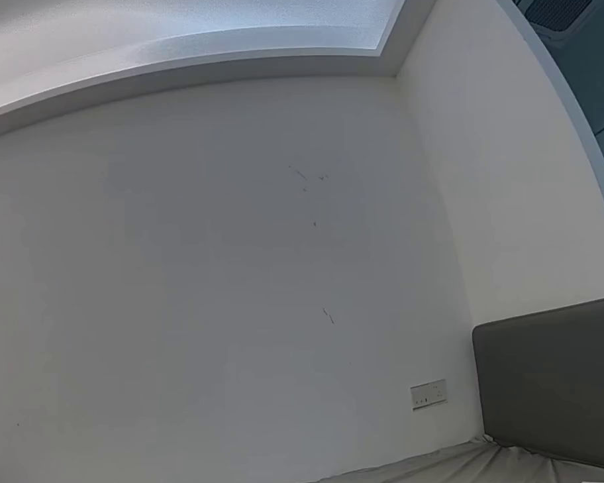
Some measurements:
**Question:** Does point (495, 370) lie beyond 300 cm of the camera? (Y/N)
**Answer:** N

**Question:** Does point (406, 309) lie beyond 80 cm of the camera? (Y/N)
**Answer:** Y

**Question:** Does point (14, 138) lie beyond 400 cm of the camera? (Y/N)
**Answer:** N

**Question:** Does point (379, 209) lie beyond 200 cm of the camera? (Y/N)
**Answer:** N

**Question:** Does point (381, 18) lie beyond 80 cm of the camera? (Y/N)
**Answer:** Y

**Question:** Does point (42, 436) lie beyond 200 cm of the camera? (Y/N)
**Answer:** N

